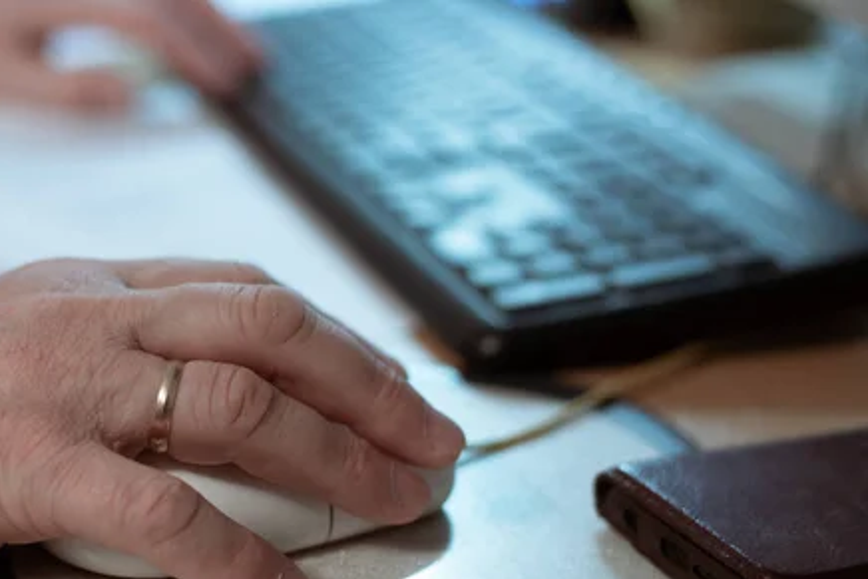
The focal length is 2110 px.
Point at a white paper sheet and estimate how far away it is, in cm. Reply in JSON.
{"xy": [60, 193], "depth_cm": 68.7}
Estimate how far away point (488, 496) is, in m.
0.53
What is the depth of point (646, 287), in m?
0.58
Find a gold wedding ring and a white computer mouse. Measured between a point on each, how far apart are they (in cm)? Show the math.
Gold wedding ring: pixel (166, 408), depth ~ 48.3 cm
White computer mouse: pixel (249, 512), depth ~ 48.8 cm
Offset in the image plane ~ 3.1 cm
Depth offset = 48.8 - 48.3 = 0.5 cm
Total distance = sqrt(offset in the image plane**2 + depth offset**2) = sqrt(3.1**2 + 0.5**2) = 3.1 cm
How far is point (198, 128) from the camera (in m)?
0.76
